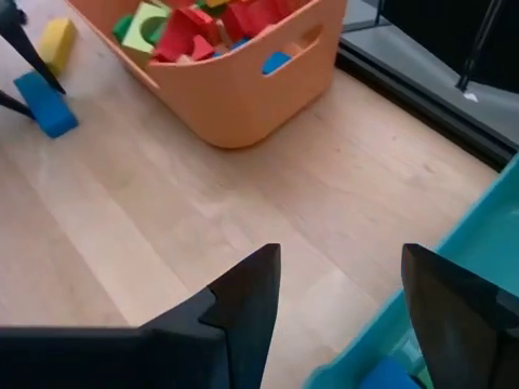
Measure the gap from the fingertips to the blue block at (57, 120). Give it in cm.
Approx. 35.5 cm
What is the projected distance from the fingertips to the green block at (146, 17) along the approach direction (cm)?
Approx. 31.1 cm
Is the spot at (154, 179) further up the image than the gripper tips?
Yes
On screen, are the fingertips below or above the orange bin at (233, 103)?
Below
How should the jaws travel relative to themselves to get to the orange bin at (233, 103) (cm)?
Left by 6.7 cm, then up by 2.9 cm, then forward by 17.2 cm
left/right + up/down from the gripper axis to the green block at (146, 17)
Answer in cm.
Left by 18.1 cm, then up by 10.2 cm
